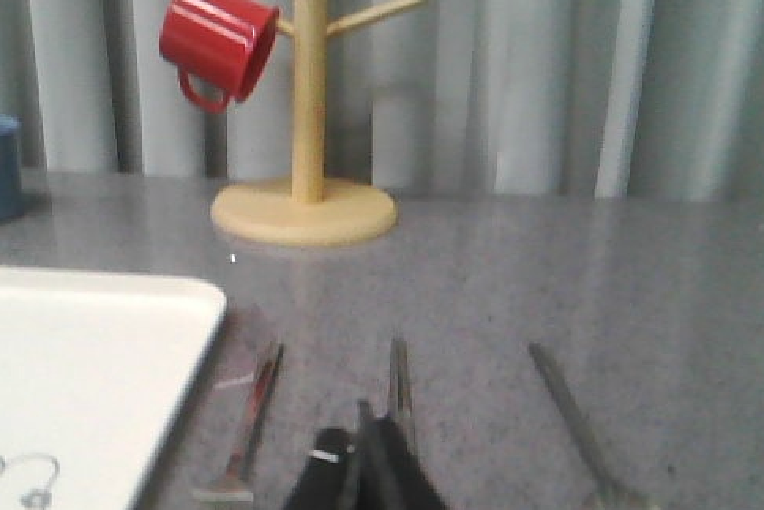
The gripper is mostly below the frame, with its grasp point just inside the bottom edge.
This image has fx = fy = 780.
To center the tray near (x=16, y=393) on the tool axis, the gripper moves 15.8 cm to the left and 10.9 cm down.
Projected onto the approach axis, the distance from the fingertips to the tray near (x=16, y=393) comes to 22.1 cm.
